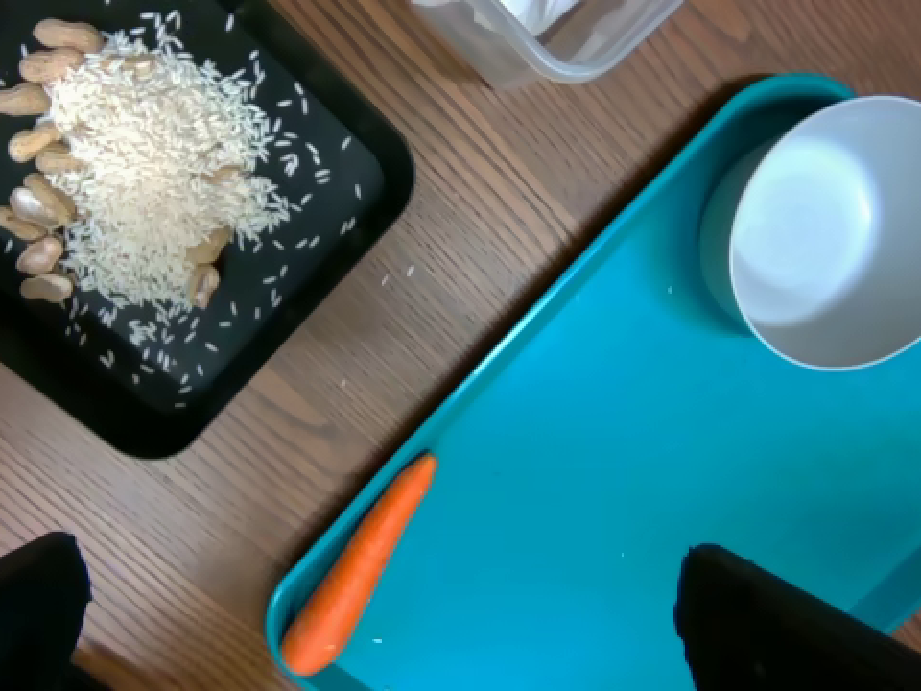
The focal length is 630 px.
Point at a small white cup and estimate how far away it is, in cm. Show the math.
Position in the image: (845, 219)
Endpoints: (789, 133), (916, 341)
Size in the image = √((916 − 789)² + (341 − 133)²) = 244 px
True size ≈ 11.5 cm
Depth = focal length × true size / size in the image = 630 × 11.5 / 244 = 29.7 cm
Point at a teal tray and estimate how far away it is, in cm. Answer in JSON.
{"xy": [632, 438], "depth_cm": 34.2}
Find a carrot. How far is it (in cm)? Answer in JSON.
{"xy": [319, 632], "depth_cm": 32.2}
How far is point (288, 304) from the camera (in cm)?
31.0
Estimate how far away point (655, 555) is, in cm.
36.1
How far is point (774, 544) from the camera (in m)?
0.365
